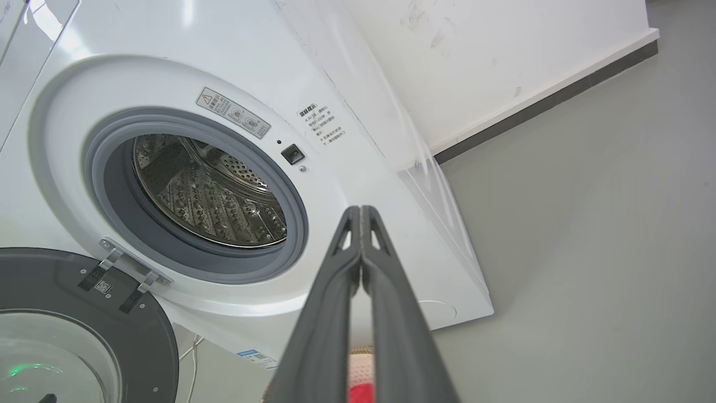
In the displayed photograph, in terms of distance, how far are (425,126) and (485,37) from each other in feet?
0.955

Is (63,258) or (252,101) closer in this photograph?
(252,101)

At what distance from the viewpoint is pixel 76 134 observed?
0.349 meters

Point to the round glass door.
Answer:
[72, 330]

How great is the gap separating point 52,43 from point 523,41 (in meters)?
0.945

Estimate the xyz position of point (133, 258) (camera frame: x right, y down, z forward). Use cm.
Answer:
(-40.9, 10.9, 49.7)

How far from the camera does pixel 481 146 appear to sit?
0.925m

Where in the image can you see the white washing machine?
[363,185]

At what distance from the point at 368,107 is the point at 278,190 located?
6.43 inches

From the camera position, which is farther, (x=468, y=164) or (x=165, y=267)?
(x=468, y=164)

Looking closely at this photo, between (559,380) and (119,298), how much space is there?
739mm

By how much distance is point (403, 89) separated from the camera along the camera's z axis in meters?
0.848

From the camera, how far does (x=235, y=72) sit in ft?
0.893

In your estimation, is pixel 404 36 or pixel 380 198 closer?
pixel 380 198

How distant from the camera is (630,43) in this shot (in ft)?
2.295

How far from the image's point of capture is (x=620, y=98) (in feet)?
2.311

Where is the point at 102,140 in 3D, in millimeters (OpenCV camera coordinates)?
(-335, -77, 352)

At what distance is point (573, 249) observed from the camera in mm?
533

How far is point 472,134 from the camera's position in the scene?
902 mm
